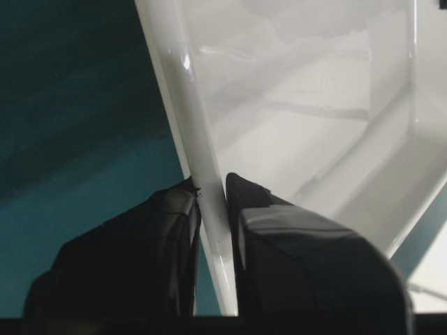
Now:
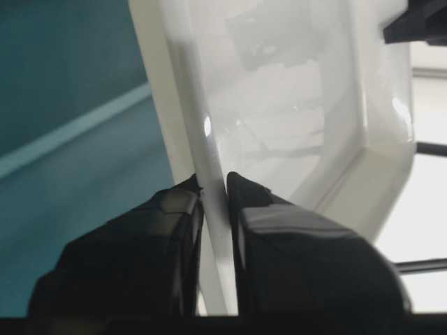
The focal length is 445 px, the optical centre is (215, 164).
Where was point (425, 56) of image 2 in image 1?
out of view
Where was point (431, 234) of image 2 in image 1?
out of view
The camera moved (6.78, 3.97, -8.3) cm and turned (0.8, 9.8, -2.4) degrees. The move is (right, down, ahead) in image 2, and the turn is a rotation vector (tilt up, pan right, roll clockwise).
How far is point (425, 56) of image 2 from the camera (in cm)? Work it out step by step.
Match in image 1: out of view, so can't triangulate
Depth ≈ 111.4 cm
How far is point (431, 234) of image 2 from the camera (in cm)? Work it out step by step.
Match in image 1: out of view, so can't triangulate
Depth ≈ 114.9 cm
